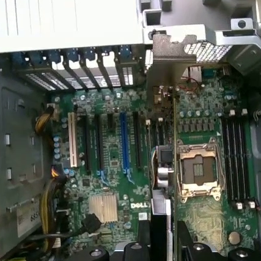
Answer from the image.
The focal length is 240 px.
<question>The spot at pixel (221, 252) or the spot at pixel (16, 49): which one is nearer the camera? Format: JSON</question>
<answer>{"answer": "spot at pixel (16, 49)"}</answer>
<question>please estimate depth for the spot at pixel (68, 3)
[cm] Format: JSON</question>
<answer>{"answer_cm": 43.3}</answer>
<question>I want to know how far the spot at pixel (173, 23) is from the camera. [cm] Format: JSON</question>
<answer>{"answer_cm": 41.6}</answer>
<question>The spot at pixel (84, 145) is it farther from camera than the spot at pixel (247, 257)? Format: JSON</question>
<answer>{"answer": true}</answer>
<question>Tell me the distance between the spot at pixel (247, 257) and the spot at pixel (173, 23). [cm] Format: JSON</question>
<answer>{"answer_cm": 40.5}</answer>
